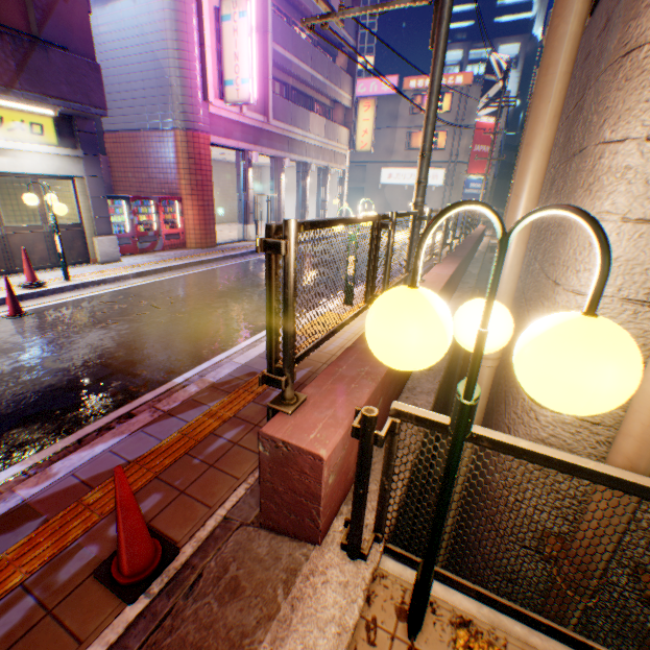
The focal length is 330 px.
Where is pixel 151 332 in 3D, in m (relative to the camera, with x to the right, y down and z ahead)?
(-3.40, 0.14, 6.52)

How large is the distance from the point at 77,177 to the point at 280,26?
40.9 ft

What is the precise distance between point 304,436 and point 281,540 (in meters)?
0.86

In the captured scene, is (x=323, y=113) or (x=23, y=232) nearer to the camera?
(x=23, y=232)

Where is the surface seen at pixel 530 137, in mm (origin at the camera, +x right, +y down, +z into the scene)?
(1321, -1209, 2150)

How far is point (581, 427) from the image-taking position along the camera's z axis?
2.14 metres

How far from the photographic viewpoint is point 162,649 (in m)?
1.84

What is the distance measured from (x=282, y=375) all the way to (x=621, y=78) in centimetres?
259

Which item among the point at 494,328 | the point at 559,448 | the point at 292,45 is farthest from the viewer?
the point at 292,45

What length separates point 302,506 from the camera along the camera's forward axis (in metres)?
2.24

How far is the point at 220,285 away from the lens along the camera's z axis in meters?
9.95

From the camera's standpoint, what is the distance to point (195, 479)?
3.03 m

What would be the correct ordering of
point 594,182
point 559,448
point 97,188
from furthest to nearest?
point 97,188 > point 559,448 > point 594,182

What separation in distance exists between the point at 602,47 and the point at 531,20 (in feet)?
213

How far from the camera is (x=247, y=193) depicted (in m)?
16.4

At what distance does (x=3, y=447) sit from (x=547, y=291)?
17.4ft

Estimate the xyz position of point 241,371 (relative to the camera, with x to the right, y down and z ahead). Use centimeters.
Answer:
(-122, 68, 486)

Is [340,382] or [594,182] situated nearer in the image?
[594,182]

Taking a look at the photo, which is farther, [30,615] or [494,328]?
[30,615]

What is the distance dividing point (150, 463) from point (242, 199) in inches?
618

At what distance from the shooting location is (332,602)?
6.46 feet

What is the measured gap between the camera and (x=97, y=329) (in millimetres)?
6525

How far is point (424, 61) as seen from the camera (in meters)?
52.4
